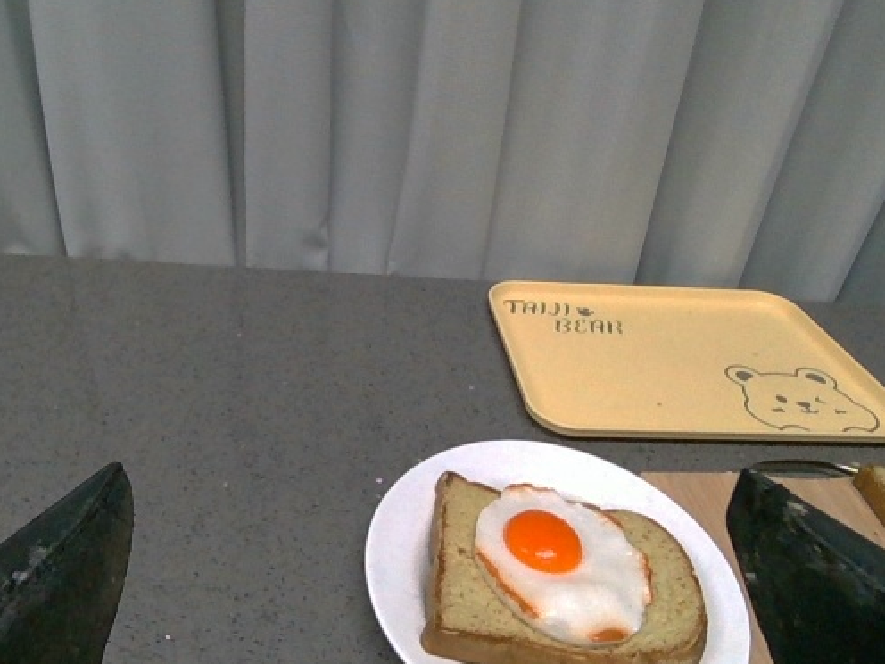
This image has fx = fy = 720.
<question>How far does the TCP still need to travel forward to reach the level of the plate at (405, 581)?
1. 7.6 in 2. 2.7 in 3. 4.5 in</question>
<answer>1</answer>
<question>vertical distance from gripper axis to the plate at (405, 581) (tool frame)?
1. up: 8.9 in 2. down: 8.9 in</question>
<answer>2</answer>
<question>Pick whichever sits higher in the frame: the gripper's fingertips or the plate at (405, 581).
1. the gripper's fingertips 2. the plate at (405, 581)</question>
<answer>1</answer>
